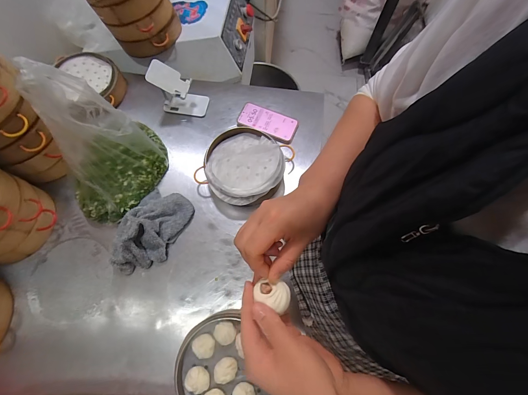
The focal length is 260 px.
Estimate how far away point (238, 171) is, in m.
0.537
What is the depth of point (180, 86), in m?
0.606
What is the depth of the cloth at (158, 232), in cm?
53.6
